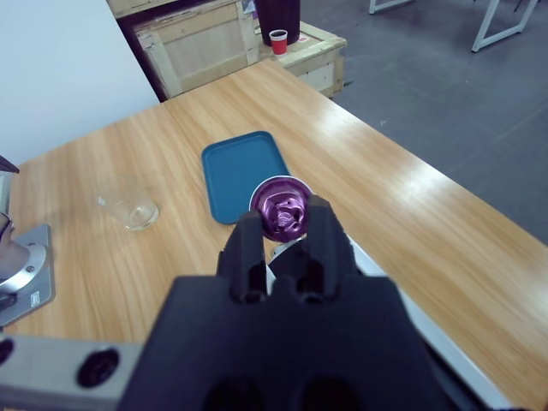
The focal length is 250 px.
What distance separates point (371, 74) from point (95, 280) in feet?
8.107

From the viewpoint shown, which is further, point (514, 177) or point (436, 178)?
point (514, 177)

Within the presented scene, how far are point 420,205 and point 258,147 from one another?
36.0 centimetres

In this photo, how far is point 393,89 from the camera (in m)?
2.022

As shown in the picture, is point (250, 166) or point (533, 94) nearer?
point (250, 166)

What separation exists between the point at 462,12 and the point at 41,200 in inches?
158.98

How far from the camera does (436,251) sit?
39.8 cm

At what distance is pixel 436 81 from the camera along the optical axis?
2.015 metres

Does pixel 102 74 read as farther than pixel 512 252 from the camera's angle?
Yes

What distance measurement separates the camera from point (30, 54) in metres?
0.566

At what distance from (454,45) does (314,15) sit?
1681mm

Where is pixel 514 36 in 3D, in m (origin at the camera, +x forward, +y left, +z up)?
(2.321, -2.241, 1.749)

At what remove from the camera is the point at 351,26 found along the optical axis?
110.41 inches

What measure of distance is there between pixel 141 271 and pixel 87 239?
0.155m

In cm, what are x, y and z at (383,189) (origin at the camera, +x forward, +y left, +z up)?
(48.0, -19.2, 5.3)

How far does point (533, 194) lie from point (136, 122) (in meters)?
1.863

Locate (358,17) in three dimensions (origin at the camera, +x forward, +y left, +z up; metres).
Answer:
(2.926, -0.894, 2.329)

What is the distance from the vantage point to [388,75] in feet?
7.030

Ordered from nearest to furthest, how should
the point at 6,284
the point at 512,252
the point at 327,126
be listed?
the point at 512,252
the point at 6,284
the point at 327,126

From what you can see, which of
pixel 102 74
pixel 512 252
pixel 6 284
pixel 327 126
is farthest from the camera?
pixel 102 74

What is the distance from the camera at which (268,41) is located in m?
1.241

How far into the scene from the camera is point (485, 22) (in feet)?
6.796

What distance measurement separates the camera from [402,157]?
0.520 meters
